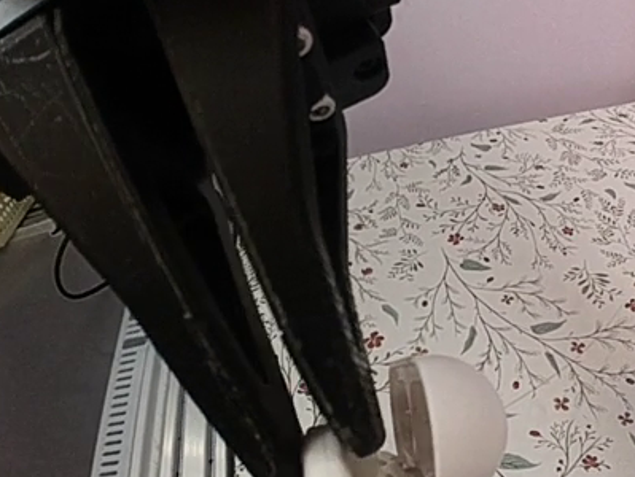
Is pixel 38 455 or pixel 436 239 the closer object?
pixel 38 455

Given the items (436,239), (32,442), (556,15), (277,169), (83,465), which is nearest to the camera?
(277,169)

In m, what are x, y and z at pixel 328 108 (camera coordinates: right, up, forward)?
(0.002, 0.027, 0.110)

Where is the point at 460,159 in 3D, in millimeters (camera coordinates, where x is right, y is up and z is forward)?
(194, 107, 714)

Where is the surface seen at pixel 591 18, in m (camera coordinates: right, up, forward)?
(0.433, 0.352, 0.739)

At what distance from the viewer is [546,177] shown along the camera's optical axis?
25.21 inches

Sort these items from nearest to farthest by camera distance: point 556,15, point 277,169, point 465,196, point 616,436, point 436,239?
point 277,169 < point 616,436 < point 436,239 < point 465,196 < point 556,15

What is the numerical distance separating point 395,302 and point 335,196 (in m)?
0.43

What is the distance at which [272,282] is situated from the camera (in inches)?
2.72

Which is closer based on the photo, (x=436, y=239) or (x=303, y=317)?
(x=303, y=317)

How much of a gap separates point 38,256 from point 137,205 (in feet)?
2.55

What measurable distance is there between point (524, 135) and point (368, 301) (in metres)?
0.38

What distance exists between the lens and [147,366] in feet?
1.69

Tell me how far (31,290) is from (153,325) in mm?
712

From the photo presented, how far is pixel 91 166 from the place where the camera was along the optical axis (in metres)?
0.07

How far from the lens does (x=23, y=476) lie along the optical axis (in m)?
0.43

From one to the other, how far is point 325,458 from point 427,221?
1.845 ft

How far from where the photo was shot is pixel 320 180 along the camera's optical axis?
108 mm

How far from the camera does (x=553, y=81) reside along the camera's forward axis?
31.41 inches

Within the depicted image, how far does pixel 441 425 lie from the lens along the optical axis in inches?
2.64

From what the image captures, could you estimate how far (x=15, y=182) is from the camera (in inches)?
4.30

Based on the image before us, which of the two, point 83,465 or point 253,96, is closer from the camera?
point 253,96

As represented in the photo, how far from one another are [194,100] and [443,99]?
2.582 ft
